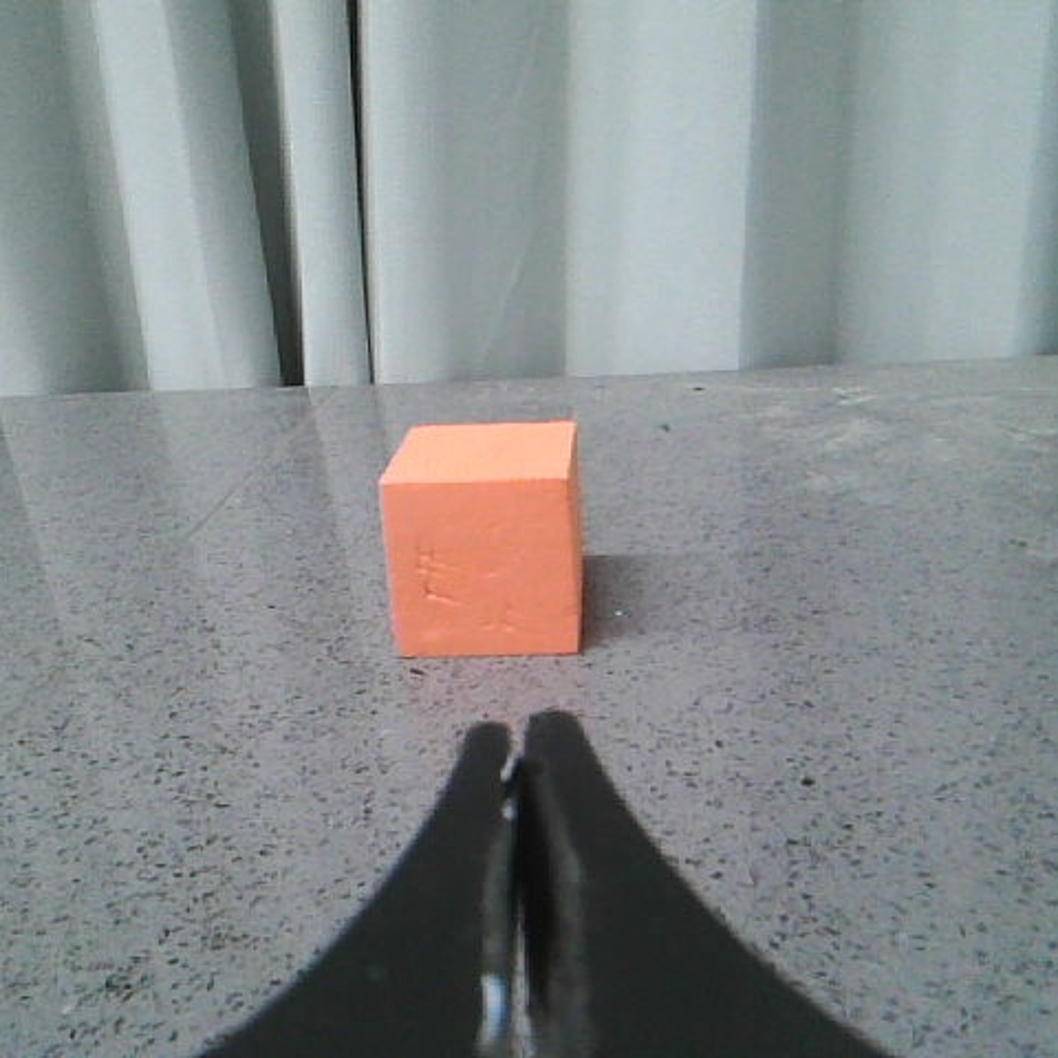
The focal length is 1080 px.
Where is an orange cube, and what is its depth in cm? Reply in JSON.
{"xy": [483, 530], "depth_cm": 33.6}
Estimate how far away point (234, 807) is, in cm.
28.6
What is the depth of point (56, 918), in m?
0.252
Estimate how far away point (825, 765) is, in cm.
28.6
